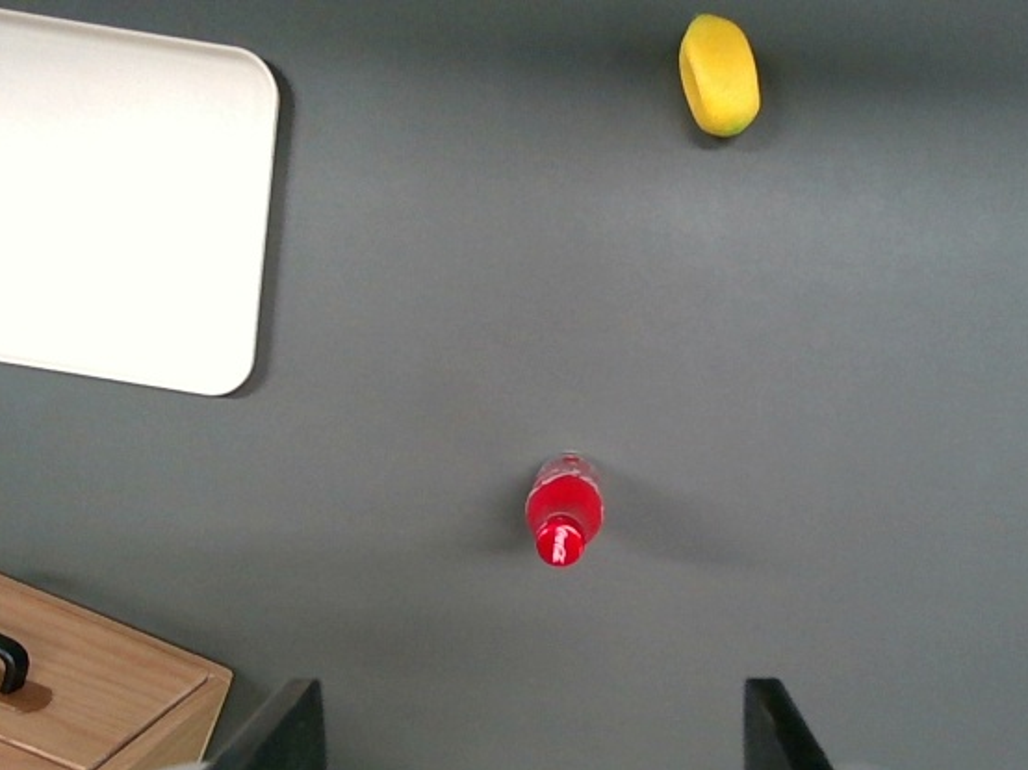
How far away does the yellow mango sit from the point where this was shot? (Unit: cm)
49.1 cm.
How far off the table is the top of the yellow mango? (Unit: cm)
5.5 cm.
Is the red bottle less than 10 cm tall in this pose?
No.
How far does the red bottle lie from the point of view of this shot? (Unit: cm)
43.9 cm.
